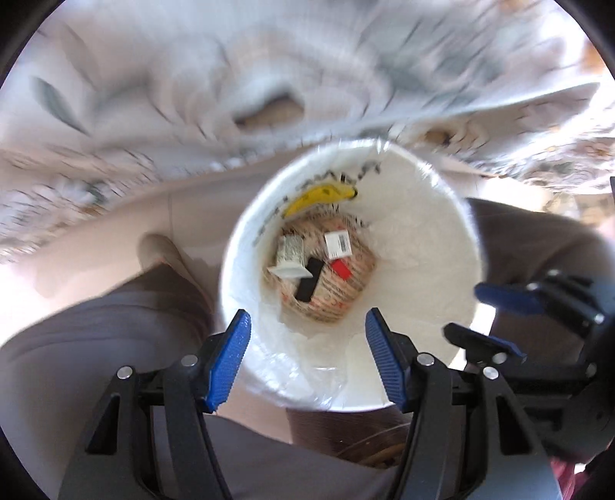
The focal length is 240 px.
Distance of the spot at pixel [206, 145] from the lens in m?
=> 0.093
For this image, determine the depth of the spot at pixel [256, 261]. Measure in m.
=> 0.288
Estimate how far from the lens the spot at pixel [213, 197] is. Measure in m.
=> 0.434
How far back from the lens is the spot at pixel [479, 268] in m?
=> 0.197
